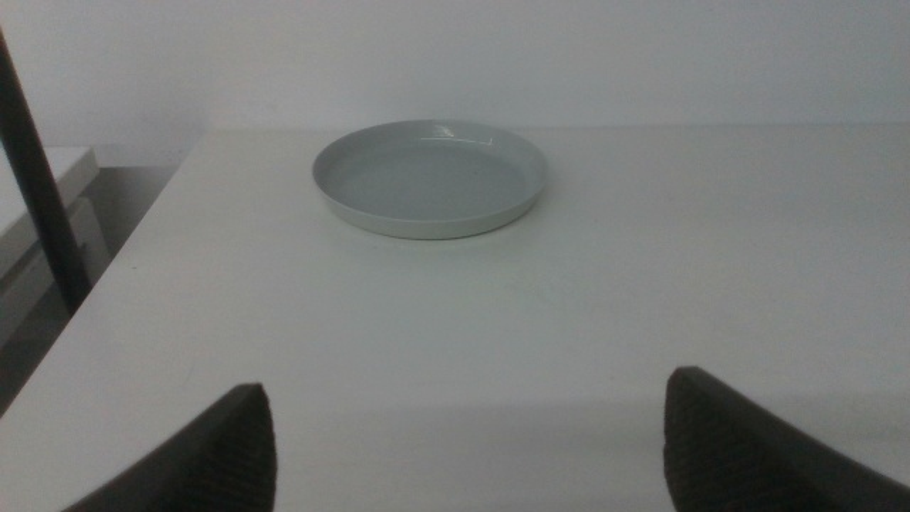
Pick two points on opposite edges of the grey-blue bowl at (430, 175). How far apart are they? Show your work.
True size ≈ 18.1 cm
Edge pixels: (312, 179), (550, 179)
Size in the image = 550 - 312 = 238 px
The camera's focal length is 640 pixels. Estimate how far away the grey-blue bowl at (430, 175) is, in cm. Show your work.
Depth = focal length · true size / size in the image = 640 · 18.1 / 238 = 48.7 cm
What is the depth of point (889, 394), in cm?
31.6
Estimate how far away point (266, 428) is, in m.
0.114
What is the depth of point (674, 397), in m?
0.113
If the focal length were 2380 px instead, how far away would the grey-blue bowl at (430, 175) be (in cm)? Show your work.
Depth = focal length · true size / size in the image = 2380 · 18.1 / 238 = 181.0 cm
